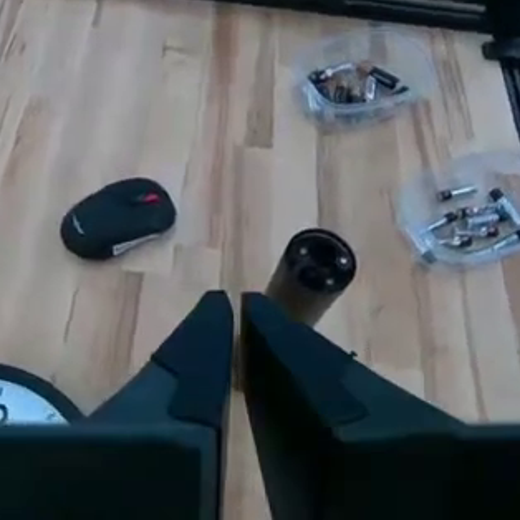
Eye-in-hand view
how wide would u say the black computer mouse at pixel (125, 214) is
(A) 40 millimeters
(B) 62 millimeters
B
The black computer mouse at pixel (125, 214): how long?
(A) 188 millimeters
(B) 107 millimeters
B
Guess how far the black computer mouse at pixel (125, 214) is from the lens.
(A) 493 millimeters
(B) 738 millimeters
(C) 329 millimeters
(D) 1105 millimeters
A
